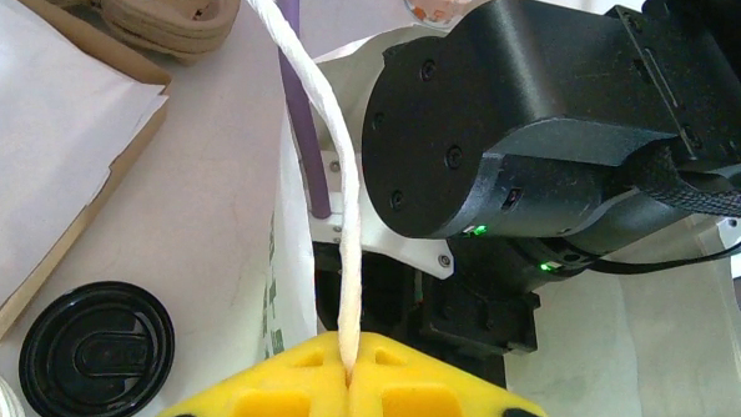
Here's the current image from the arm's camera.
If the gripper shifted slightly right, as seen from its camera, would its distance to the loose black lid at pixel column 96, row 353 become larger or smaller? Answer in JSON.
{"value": "larger"}
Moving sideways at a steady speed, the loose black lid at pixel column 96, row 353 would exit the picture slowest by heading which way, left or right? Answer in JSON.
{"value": "right"}
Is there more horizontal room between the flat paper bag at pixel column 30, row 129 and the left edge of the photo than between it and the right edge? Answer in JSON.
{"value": "no"}
